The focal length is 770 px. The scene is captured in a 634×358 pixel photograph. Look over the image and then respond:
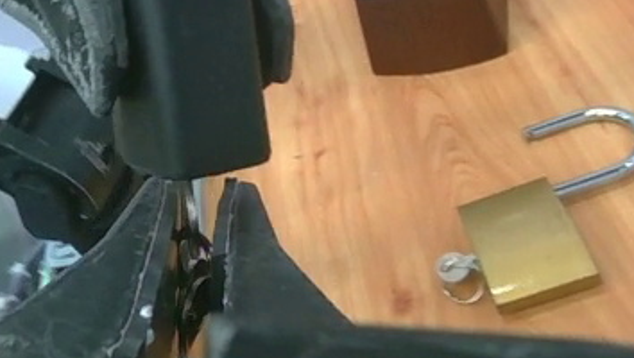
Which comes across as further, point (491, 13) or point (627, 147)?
point (491, 13)

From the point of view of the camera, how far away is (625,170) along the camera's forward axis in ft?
1.398

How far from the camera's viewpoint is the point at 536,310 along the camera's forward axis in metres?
0.401

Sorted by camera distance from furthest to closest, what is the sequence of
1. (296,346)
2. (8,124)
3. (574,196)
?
1. (574,196)
2. (8,124)
3. (296,346)

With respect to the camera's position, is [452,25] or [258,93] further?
[452,25]

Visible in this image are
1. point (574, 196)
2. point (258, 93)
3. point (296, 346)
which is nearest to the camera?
point (296, 346)

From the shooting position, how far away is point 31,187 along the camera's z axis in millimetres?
403

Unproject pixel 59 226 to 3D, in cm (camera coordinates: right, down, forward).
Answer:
(-14.6, 2.7, 42.5)

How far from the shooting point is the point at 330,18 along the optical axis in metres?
0.611

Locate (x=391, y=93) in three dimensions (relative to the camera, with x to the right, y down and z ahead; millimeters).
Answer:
(49, -59, 533)

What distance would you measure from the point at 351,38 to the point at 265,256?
1.632ft

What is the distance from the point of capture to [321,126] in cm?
53.7

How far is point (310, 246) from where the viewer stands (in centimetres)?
47.6

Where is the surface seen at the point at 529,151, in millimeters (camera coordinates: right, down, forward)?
(121, -17, 463)

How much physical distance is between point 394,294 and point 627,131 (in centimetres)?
15.8

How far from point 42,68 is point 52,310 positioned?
371mm

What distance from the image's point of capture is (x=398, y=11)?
1.642ft

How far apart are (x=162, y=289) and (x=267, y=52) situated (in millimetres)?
44

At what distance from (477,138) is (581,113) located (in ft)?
0.196

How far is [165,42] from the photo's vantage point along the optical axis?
108mm

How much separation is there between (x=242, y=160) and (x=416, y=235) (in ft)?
1.132

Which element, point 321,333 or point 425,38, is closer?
point 321,333

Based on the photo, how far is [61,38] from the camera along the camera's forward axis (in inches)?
4.91
